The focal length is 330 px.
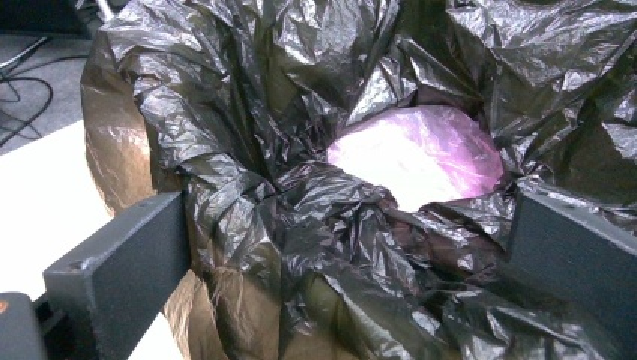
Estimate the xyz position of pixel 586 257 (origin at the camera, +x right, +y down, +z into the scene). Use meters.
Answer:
(0.058, 0.017, 0.070)

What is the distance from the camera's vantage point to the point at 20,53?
1.427 m

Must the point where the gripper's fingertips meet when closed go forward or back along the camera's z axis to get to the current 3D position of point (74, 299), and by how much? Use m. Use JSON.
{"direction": "back", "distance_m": 0.059}

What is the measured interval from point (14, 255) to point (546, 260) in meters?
0.392

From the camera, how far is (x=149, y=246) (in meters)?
0.072

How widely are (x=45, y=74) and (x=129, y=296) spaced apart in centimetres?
182.9

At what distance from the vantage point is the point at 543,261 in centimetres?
8.0

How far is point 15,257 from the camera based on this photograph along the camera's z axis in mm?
288

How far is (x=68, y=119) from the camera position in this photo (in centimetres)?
127.2

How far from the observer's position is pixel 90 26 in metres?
1.533

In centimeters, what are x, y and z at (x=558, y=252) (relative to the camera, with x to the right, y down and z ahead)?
(5.6, 1.7, 7.6)

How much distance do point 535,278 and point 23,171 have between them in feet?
1.457

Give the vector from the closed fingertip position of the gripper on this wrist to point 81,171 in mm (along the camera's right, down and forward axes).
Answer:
(-256, -16, 223)

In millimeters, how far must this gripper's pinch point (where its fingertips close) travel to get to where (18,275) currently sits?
324

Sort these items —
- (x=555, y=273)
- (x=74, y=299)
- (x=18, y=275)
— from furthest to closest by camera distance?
(x=18, y=275)
(x=555, y=273)
(x=74, y=299)

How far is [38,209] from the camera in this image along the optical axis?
0.314 metres

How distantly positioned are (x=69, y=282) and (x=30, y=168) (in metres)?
0.388

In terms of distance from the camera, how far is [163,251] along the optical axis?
0.077m

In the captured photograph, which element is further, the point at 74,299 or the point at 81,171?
the point at 81,171

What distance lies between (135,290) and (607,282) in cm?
9.7

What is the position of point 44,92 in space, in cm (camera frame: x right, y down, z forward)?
(-113.9, -36.6, 134.3)

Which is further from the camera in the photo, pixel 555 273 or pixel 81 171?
pixel 81 171

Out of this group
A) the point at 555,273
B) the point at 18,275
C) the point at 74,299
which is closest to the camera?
the point at 74,299

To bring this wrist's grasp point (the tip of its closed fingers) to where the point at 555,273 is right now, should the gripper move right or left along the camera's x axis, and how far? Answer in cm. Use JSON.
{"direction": "right", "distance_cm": 4.7}

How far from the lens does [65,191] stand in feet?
1.066
